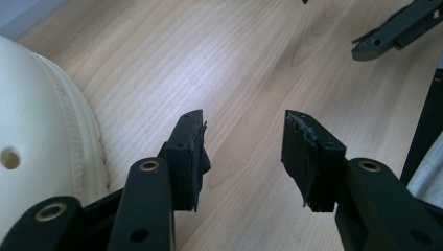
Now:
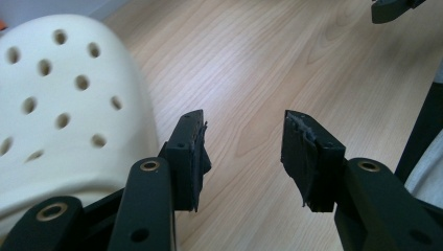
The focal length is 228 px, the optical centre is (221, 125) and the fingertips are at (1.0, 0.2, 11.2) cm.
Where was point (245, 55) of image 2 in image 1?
[216, 60]
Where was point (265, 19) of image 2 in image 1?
[240, 14]
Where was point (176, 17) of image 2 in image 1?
[129, 17]
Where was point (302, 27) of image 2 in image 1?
[284, 22]
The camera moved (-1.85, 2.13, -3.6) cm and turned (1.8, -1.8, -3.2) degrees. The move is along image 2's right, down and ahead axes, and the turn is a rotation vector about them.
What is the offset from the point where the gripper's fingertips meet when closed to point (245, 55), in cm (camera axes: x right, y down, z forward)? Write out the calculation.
In image 1: (216, 60)
Lens distortion: small
Corrected for the turn = (216, 60) rotated by (-1.8, 1.8, 3.2) degrees = (227, 68)
Parallax in x = 227 - 245 = -18 px
Pixels from centre = 227 - 221 = 6 px
Depth = (focal length * move right - pixels from centre * move ahead) / parallax = (228 * (-1.85) - 6 * (-3.6)) / (-18) = (-421.8 - (-21.6)) / (-18) = -400.2 / (-18) = 22.2 cm
Right of the camera = (x - centre x) * depth / focal length = (245 - 221) * 22.2 / 228 = 2.3 cm
Down from the camera = (y - centre y) * depth / focal length = (55 - 125) * 22.2 / 228 = -6.8 cm
From the fingertips = (right, down, depth) - fingertips = (2.3, -6.8, 22.2) - (1.0, 0.2, 11.2) = (1.3, -7.0, 11.0) cm
If I closed now, would that point be between the fingertips? no
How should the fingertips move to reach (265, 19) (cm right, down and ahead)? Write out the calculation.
In image 1: (240, 14)
Lens distortion: small
Corrected for the turn = (240, 14) rotated by (-1.8, 1.8, 3.2) degrees = (253, 24)
Parallax in x = 253 - 265 = -12 px
Pixels from centre = 253 - 221 = 32 px
Depth = (focal length * move right - pixels from centre * move ahead) / parallax = (228 * (-1.85) - 32 * (-3.6)) / (-12) = (-421.8 - (-115.2)) / (-12) = -306.6 / (-12) = 25.6 cm
Right of the camera = (x - centre x) * depth / focal length = (265 - 221) * 25.6 / 228 = 4.9 cm
Down from the camera = (y - centre y) * depth / focal length = (19 - 125) * 25.6 / 228 = -11.9 cm
From the fingertips = (right, down, depth) - fingertips = (4.9, -11.9, 25.6) - (1.0, 0.2, 11.2) = (3.9, -12.1, 14.4) cm
If I closed now, would that point be between the fingertips? no
